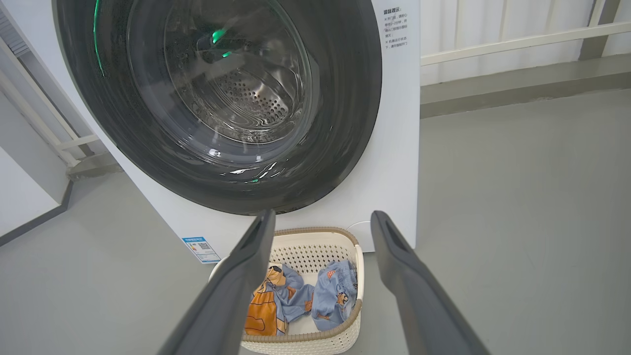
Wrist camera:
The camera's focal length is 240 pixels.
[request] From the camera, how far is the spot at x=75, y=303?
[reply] 65.8 cm.
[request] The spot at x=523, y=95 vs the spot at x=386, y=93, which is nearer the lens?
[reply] The spot at x=386, y=93.
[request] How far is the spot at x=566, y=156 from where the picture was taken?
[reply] 69.4 cm.
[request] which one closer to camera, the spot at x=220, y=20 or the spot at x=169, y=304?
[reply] The spot at x=220, y=20.
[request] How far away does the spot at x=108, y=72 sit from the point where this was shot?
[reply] 36.4 cm.
